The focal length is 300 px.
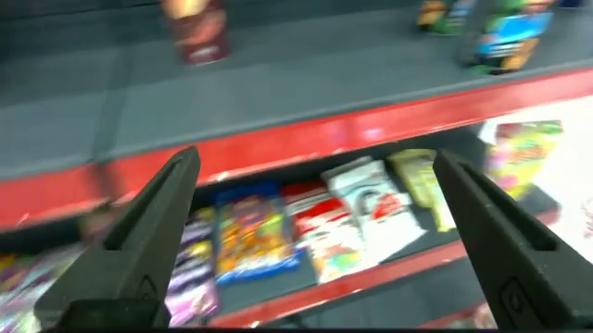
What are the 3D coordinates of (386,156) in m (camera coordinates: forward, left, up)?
(0.866, -0.257, 0.048)

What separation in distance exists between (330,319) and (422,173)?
0.525m

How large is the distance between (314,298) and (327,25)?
0.520 meters

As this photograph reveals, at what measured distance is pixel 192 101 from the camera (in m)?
0.355

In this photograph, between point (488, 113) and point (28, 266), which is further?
point (28, 266)

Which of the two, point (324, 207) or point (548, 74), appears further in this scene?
point (324, 207)

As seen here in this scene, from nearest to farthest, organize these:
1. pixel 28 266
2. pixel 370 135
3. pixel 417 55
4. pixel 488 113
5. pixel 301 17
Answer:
1. pixel 370 135
2. pixel 488 113
3. pixel 417 55
4. pixel 301 17
5. pixel 28 266

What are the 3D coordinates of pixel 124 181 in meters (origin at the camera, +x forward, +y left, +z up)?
(0.289, 0.166, -0.008)

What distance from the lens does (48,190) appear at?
0.276 metres

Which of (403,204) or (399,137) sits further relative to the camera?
(403,204)

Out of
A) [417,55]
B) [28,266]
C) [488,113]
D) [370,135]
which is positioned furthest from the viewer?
[28,266]

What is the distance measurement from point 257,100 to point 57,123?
22.2cm

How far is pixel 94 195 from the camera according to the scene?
11.34 inches

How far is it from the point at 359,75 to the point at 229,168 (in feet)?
0.680

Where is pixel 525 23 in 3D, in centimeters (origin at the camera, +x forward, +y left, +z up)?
(32.6, -24.8, 16.4)

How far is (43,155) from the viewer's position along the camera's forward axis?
29.2cm

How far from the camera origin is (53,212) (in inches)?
11.18

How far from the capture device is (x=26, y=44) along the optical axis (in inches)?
17.75

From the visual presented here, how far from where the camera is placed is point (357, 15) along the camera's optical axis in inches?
21.61

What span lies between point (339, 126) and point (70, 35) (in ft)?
1.460

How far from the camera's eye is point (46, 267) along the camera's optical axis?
2.141 ft

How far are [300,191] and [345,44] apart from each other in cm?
39.4

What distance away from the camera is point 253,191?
740 millimetres
